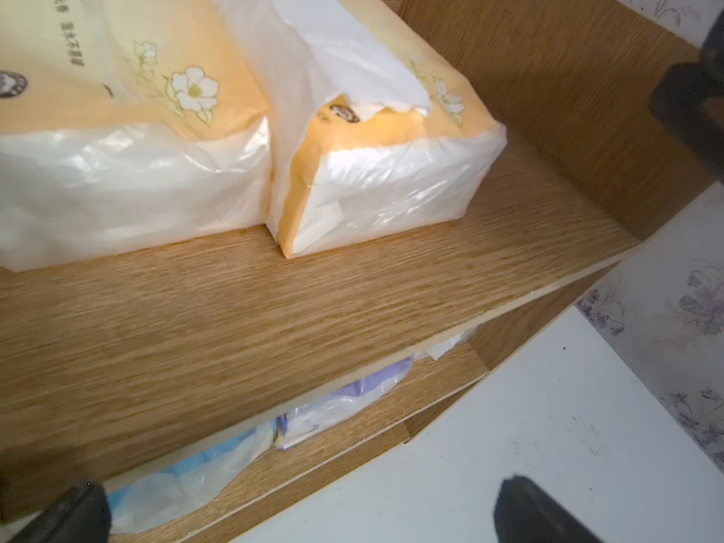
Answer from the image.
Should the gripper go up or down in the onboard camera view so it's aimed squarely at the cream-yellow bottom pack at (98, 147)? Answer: up
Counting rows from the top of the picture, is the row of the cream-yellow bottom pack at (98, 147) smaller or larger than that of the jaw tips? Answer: smaller
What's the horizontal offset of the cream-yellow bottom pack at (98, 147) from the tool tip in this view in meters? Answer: left 0.057
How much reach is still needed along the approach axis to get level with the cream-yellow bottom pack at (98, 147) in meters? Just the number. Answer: 0.052
